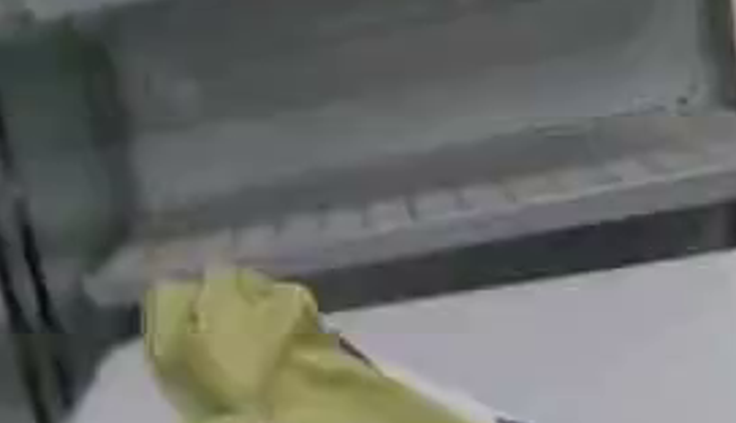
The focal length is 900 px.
Measured from the camera, the spot at (x=120, y=71) is 138 cm away.
The camera is separated from the spot at (x=240, y=44) by 138 cm.
The distance from the camera to the spot at (x=25, y=324) comes out to 98 cm.
Comparing the spot at (x=31, y=364) with the spot at (x=677, y=128), the object at greater depth is the spot at (x=677, y=128).
The distance from the camera to the spot at (x=23, y=207) is 96 cm.
